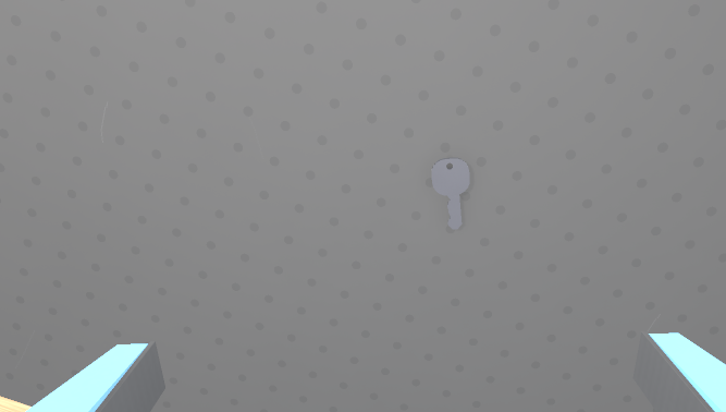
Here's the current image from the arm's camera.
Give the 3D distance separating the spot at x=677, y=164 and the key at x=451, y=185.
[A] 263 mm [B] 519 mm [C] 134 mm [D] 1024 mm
[C]
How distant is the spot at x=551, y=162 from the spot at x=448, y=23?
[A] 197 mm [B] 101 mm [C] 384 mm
[B]
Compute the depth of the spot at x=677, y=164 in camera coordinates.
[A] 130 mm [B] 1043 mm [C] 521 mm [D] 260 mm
[D]
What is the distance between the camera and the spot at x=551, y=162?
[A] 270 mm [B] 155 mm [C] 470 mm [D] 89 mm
[A]
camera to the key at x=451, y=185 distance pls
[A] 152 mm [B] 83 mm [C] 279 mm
[C]
